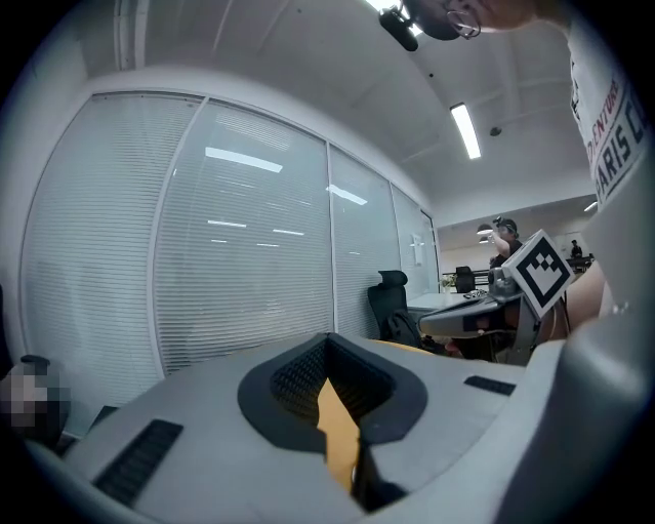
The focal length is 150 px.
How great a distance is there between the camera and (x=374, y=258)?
4.782ft

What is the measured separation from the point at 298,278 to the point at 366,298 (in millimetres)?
669

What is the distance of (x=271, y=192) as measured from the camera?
896mm

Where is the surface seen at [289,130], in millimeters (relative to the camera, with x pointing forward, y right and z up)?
(1018, -310, 1076)

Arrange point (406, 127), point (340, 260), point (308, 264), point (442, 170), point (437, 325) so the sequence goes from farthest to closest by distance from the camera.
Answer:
point (442, 170) → point (406, 127) → point (340, 260) → point (308, 264) → point (437, 325)

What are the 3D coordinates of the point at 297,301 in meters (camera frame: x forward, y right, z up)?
(0.940, -0.185, -0.251)

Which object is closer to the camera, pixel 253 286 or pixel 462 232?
pixel 253 286

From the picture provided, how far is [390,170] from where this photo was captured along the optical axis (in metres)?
2.022

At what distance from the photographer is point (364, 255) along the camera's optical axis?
1361 mm

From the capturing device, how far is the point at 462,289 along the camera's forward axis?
8.686 feet

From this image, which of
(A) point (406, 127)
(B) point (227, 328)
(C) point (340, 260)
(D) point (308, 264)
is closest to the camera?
(B) point (227, 328)

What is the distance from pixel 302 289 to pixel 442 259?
415.8 centimetres

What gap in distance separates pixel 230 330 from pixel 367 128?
9.469 feet

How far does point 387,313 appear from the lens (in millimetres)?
1246

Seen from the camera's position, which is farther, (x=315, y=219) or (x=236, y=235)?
(x=315, y=219)

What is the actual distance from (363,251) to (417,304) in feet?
3.086

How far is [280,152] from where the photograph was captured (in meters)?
0.954

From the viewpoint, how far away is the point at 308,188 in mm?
1073

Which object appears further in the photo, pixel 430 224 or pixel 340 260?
pixel 430 224

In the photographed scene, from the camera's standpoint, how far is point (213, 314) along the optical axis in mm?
649

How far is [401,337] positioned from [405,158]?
318.3 centimetres

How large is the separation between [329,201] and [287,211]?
15.36 inches

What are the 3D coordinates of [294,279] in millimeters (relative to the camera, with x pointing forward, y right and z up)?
(943, -203, -109)
